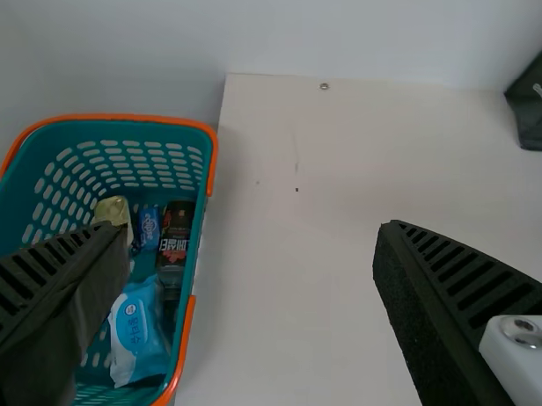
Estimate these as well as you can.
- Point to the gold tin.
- (x=114, y=212)
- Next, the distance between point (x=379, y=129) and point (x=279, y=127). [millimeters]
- 162 millimeters
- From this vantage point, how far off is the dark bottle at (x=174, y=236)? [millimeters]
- 540 millimeters
